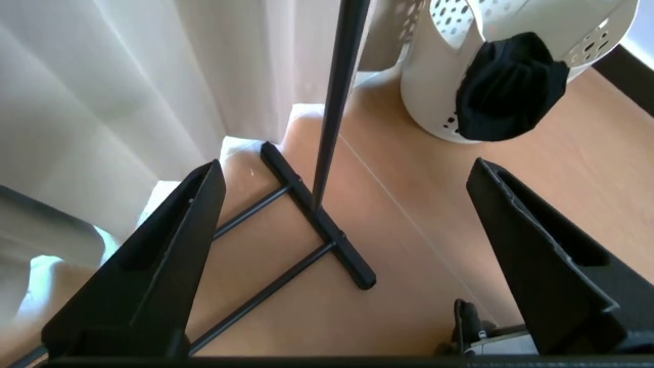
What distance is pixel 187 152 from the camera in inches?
24.36

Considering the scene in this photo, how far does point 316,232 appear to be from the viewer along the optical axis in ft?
2.466

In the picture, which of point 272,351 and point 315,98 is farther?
point 315,98

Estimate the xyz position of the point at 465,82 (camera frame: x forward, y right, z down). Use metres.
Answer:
(0.571, 0.246, -0.174)

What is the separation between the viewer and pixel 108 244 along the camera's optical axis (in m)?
0.686

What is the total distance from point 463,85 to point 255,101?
0.378m

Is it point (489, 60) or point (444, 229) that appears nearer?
point (489, 60)

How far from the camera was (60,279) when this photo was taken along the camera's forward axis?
67.8 centimetres

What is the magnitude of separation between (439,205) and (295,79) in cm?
45.3

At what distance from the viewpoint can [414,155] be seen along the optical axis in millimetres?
854

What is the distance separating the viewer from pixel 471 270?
0.748 meters

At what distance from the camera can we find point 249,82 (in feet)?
1.941

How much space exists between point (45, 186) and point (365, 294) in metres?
0.580

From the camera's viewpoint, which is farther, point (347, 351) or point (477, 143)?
point (477, 143)

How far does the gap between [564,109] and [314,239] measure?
0.822 meters

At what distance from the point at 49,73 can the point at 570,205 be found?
106.7cm

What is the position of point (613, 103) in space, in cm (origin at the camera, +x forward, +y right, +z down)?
(98.2, 86.7, -23.7)

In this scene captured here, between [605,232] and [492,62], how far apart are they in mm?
595

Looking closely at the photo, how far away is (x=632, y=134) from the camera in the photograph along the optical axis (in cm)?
94.2

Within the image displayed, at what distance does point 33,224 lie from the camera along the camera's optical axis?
1.573ft

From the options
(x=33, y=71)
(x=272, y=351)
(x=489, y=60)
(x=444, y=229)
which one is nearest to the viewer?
(x=33, y=71)

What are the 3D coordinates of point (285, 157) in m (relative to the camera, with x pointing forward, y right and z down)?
(0.820, -0.089, -0.063)

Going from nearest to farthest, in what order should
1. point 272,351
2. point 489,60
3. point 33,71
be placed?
1. point 33,71
2. point 489,60
3. point 272,351
